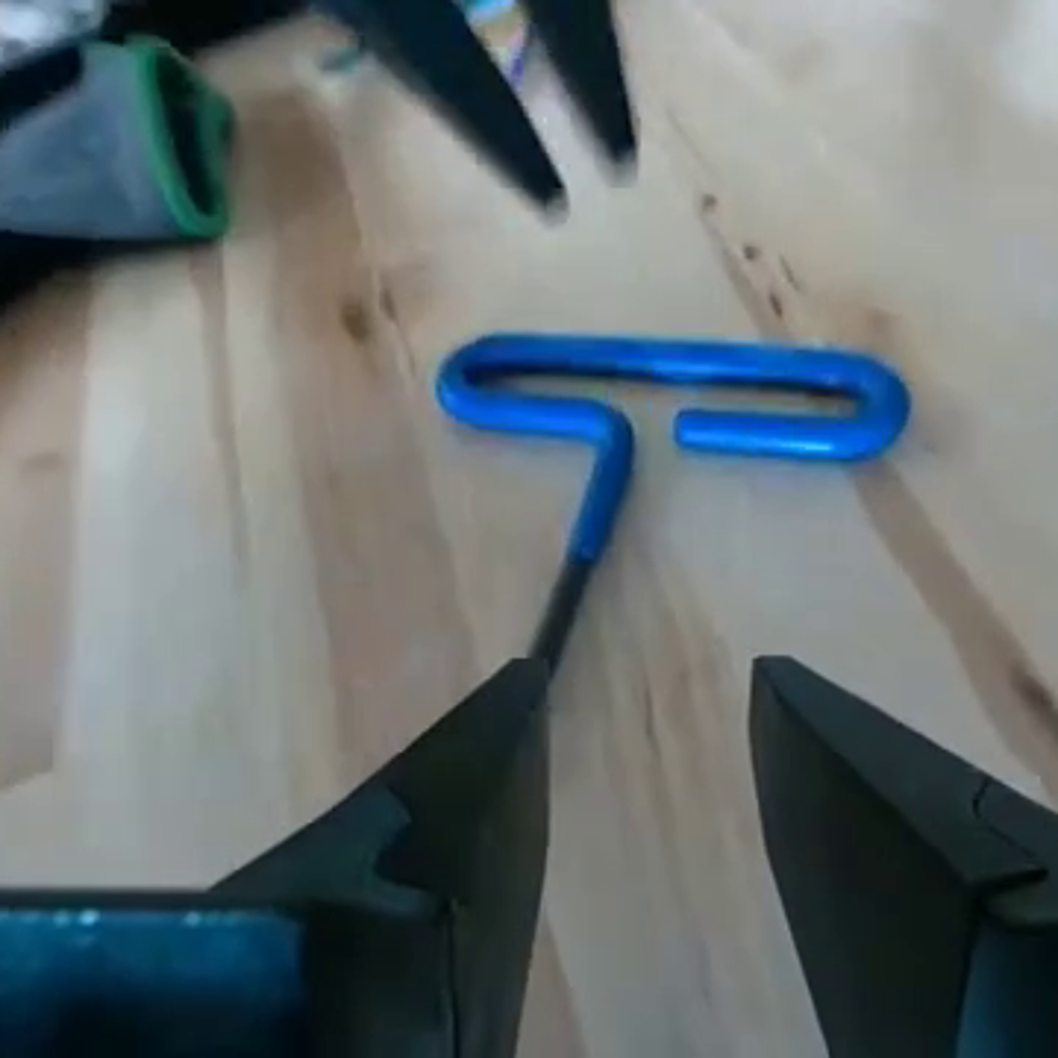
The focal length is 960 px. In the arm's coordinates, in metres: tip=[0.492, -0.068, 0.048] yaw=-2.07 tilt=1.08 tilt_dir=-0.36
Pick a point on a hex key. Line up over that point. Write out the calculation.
Hex key: pixel (777, 436)
Going straight down, the gripper lands at: (727, 868)
Offset right in the image ≈ 0.020 m
Offset up in the image ≈ 0.082 m
Image right, in the arm's axes = (cos(yaw), sin(yaw)) = (cos(-2.07), sin(-2.07)) = (-0.479, -0.878)
Image up, in the arm's axes = (-sin(yaw), cos(yaw)) = (0.878, -0.479)
Move = offset right × image right + offset up × image up = 0.020 × (-0.479, -0.878) + 0.082 × (0.878, -0.479) = (0.062, -0.057) m
Target = tip + move = (0.492, -0.068) + (0.062, -0.057) = (0.554, -0.125) m
Distance to move = √(0.062² + (-0.057)²) = 0.084 m
Lined up before the move (within 0.02 m)? 0.084 ≥ 0.02, so no
